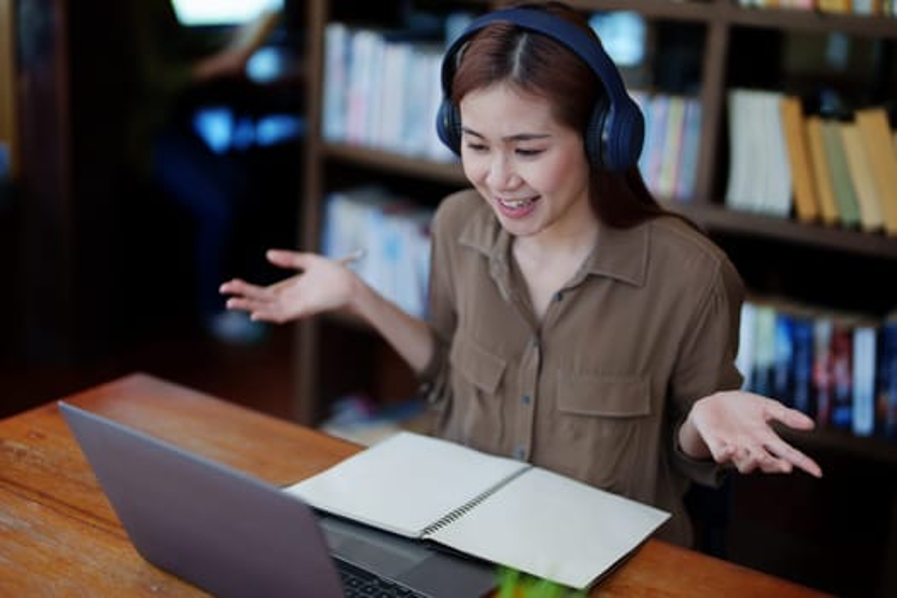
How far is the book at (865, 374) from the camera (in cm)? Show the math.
Opposite edges: (865, 326), (863, 435)
Real span: about 22.8 cm
Span in pixels = sqrt((865 - 863)^2 + (435 - 326)^2) = 109 px
Focal length: about 1180 px
Depth = focal length * real span / span in pixels = 1180 * 22.8 / 109 = 246.8 cm
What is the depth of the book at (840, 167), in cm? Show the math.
Opposite edges: (827, 121), (852, 226)
Real span: about 21.9 cm
Span in pixels = sqrt((852 - 827)^2 + (226 - 121)^2) = 108 px
Depth = focal length * real span / span in pixels = 1180 * 21.9 / 108 = 239.3 cm
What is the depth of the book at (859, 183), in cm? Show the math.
Opposite edges: (849, 123), (874, 230)
Real span: about 22.1 cm
Span in pixels = sqrt((874 - 849)^2 + (230 - 123)^2) = 110 px
Depth = focal length * real span / span in pixels = 1180 * 22.1 / 110 = 237.1 cm
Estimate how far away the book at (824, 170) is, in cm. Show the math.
Opposite edges: (810, 117), (831, 225)
Real span: about 22.5 cm
Span in pixels = sqrt((831 - 810)^2 + (225 - 117)^2) = 110 px
Depth = focal length * real span / span in pixels = 1180 * 22.5 / 110 = 241.4 cm
